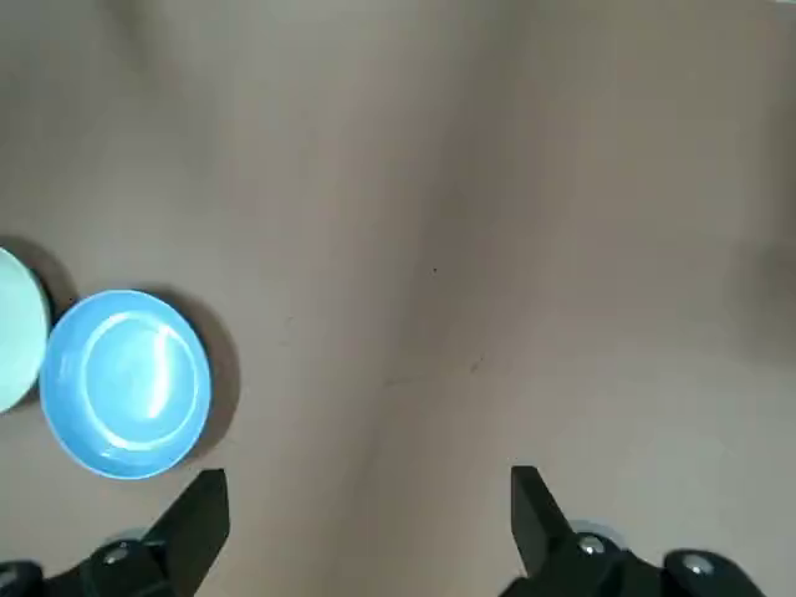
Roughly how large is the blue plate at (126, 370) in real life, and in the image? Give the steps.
Actual size ≈ 19.9 cm
Edges: (125, 290), (125, 478)
Size in pixels = 478 - 290 = 188 px
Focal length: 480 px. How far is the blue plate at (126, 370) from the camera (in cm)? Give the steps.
Distance from the camera = focal length × actual size / size in pixels = 480 × 19.9 / 188 = 50.8 cm
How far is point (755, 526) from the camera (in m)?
0.423
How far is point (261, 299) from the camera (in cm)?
49.7
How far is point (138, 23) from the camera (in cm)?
51.3
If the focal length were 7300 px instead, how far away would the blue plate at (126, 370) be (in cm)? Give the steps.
Distance from the camera = focal length × actual size / size in pixels = 7300 × 19.9 / 188 = 772.7 cm
